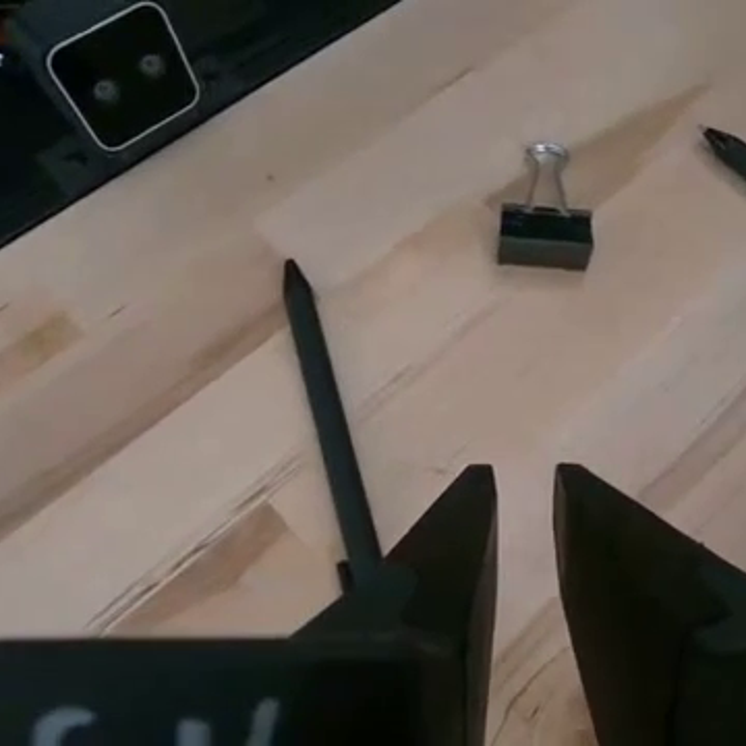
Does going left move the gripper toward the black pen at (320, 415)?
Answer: yes
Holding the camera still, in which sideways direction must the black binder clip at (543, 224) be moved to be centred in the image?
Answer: left
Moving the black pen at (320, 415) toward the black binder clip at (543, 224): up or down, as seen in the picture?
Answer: up
